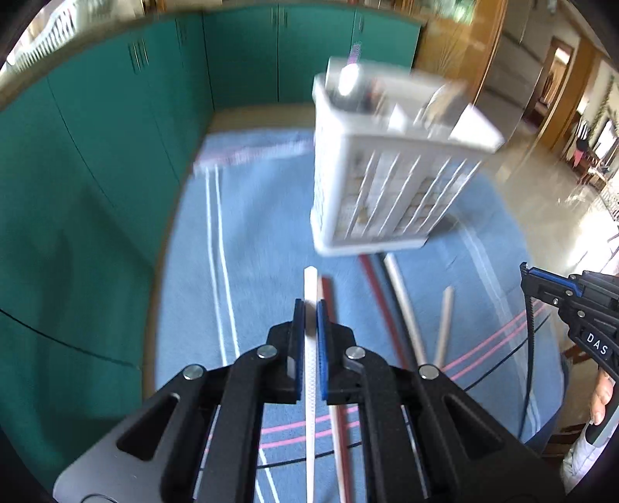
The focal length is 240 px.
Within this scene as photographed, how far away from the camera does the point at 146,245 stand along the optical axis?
2.093ft

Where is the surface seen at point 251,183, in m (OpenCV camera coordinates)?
(-0.074, -0.079, 0.291)

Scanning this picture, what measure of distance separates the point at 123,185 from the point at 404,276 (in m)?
0.708

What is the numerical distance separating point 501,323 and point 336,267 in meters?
0.221

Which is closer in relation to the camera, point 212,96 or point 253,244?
point 253,244

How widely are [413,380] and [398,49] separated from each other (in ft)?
5.411

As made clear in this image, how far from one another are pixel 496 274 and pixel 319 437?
0.284 m

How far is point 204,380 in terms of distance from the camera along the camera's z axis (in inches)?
2.38

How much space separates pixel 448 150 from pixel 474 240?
19.1 centimetres

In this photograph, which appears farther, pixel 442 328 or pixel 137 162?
pixel 137 162

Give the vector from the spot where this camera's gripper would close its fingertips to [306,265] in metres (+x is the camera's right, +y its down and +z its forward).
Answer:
(-0.003, -0.015, 0.108)

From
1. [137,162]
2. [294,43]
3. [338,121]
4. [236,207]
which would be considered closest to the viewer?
[338,121]

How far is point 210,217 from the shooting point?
0.855 feet

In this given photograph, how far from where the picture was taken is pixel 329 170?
0.512 ft

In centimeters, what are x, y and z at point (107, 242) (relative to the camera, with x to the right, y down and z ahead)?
(-51.0, -0.9, 44.0)

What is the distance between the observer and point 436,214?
0.210m

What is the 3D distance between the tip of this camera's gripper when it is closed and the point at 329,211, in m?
0.089

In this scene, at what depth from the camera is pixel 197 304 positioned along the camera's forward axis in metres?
0.207

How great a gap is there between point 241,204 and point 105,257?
460 mm

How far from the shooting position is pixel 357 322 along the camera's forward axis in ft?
0.687

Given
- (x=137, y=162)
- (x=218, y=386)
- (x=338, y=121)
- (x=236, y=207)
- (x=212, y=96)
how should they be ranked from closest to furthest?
1. (x=218, y=386)
2. (x=338, y=121)
3. (x=236, y=207)
4. (x=137, y=162)
5. (x=212, y=96)

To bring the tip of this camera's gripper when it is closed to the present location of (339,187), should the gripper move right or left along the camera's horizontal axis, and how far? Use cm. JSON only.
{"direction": "right", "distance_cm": 2.2}

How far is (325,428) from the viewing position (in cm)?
15.5

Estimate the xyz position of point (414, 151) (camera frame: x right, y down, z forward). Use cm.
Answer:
(7.0, -6.2, 13.8)

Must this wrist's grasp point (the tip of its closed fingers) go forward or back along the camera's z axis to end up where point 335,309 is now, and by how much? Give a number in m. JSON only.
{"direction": "forward", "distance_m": 0.085}

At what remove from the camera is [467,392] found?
0.167 metres
